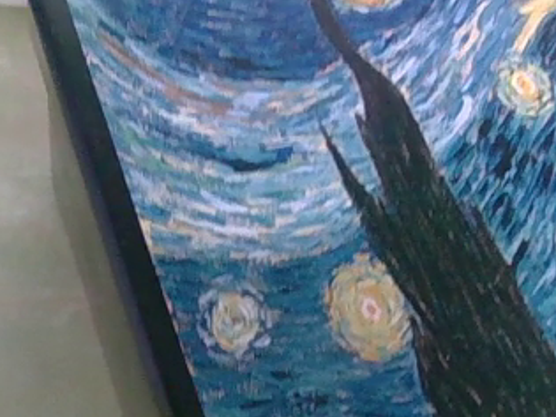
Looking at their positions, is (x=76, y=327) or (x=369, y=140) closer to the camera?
(x=369, y=140)

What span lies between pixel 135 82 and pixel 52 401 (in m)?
0.096

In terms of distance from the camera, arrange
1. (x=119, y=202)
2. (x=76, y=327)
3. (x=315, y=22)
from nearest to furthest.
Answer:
(x=119, y=202), (x=315, y=22), (x=76, y=327)

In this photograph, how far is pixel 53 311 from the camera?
0.176 m

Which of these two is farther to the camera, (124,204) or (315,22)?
(315,22)

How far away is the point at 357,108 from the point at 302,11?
20mm

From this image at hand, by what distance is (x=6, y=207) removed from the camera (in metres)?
0.181

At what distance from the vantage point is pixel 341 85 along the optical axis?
120 millimetres

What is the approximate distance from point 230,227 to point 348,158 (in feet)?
0.079

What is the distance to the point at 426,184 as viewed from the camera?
0.118 metres

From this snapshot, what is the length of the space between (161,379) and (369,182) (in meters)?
0.046

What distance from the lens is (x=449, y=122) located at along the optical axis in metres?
0.123

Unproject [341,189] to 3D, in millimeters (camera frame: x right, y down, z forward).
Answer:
(10, -3, 113)

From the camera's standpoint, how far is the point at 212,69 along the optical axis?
0.373 ft

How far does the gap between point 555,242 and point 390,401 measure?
0.139 ft

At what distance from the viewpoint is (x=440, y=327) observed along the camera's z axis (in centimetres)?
11.0

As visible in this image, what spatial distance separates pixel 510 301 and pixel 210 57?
0.208 feet

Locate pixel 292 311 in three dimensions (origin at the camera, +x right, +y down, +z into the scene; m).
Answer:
(0.002, 0.015, 0.104)

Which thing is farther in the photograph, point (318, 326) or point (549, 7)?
point (549, 7)

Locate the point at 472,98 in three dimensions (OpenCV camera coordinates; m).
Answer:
(0.035, -0.020, 0.127)

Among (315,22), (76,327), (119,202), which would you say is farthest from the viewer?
(76,327)

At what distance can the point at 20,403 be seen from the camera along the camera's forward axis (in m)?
0.167

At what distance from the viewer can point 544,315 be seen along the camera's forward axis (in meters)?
0.115
